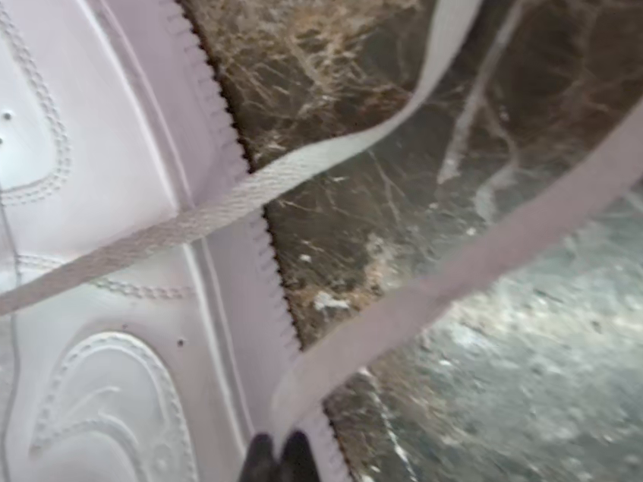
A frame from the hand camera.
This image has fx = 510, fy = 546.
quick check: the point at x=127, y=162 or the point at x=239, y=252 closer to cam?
point at x=127, y=162

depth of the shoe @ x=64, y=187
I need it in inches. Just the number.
5.2

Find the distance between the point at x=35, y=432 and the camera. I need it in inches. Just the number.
5.7

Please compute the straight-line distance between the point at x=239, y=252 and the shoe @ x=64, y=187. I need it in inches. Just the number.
2.0

